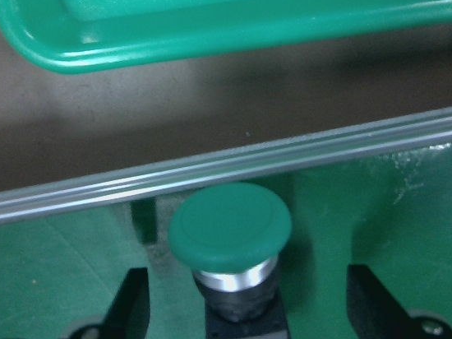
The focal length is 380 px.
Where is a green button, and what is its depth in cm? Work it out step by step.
Pixel: (231, 226)
Endpoints: (169, 227), (290, 227)
Apparent size = 290 − 169 = 121 px
Real size ≈ 4.2 cm
Depth = focal length × real size / apparent size = 380 × 4.2 / 121 = 13.2 cm
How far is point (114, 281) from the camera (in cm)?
15.7
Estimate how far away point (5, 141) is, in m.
0.21
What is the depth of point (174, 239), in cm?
13.3
